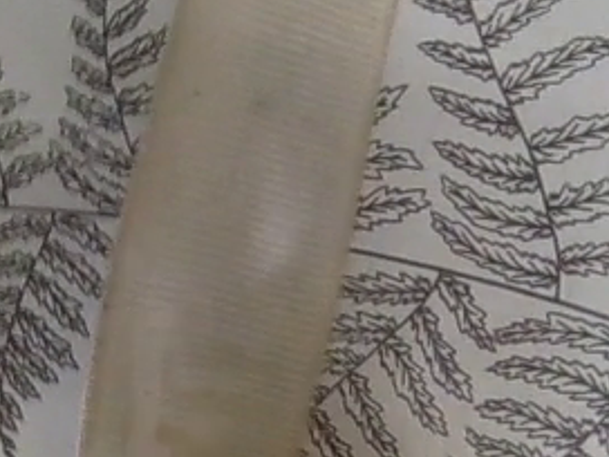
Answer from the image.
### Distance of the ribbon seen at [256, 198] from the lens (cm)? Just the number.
10

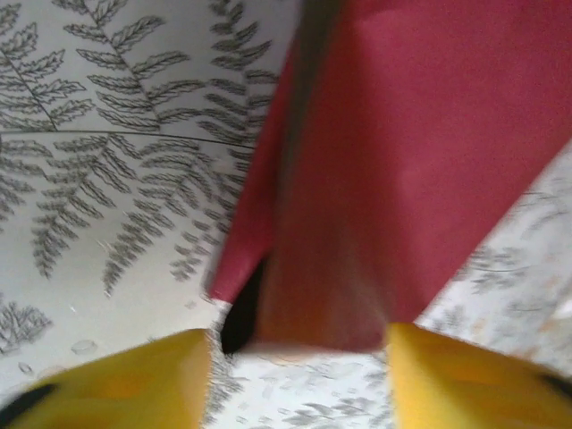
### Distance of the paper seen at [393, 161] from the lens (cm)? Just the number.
12

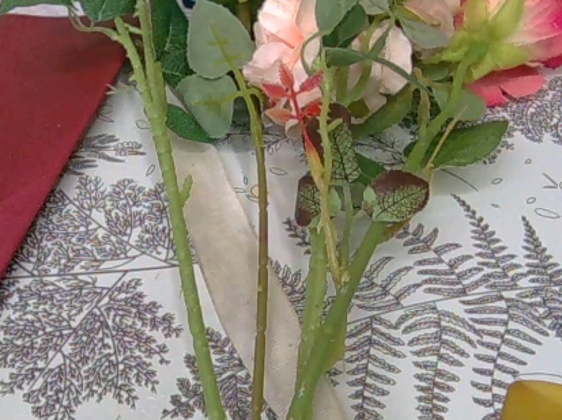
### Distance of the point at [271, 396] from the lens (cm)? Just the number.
17

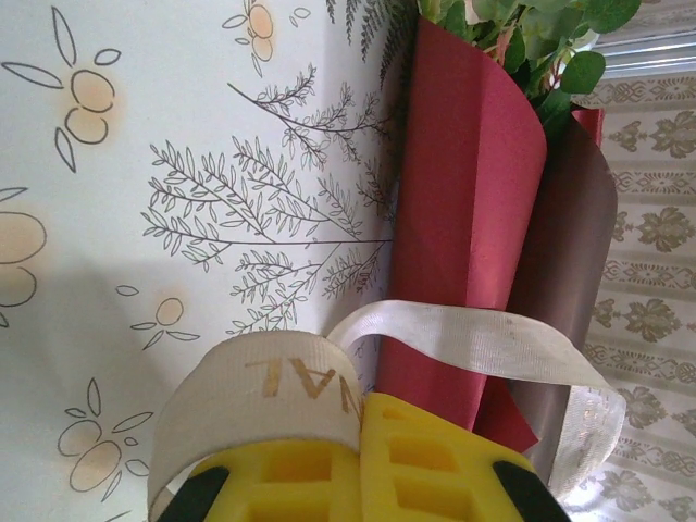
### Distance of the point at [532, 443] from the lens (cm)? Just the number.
17

